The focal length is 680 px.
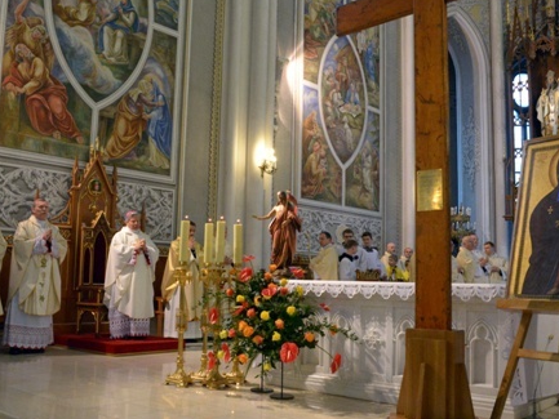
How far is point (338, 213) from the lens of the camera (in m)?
13.7

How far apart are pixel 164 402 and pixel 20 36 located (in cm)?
587

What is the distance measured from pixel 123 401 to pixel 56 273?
367 centimetres

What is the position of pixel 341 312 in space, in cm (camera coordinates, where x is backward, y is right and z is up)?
(-615, 55, -92)

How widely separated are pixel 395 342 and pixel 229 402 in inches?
57.7

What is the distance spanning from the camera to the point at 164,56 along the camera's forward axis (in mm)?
10925

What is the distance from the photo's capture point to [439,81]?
4.70 m

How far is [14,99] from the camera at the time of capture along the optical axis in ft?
29.2

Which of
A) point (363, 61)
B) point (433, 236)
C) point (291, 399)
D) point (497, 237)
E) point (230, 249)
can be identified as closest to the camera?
point (433, 236)

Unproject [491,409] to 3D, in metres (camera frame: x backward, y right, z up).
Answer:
(-5.22, 1.59, -1.50)

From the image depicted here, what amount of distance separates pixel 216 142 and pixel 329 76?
3348mm

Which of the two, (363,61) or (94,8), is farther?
(363,61)

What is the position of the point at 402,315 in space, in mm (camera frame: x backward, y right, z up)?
(-5771, 1028, -885)

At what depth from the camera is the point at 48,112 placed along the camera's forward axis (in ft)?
30.5

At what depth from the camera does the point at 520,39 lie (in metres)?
17.6

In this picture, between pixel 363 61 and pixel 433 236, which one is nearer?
pixel 433 236

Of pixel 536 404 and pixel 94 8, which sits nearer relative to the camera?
pixel 536 404

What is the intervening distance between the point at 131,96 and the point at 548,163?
699 centimetres

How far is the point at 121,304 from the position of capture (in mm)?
9192

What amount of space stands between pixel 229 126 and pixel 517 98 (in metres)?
10.9

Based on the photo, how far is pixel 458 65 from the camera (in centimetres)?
1996

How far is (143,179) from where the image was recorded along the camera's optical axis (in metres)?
10.5

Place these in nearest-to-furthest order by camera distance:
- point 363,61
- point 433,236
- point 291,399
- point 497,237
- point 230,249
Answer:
1. point 433,236
2. point 291,399
3. point 230,249
4. point 363,61
5. point 497,237
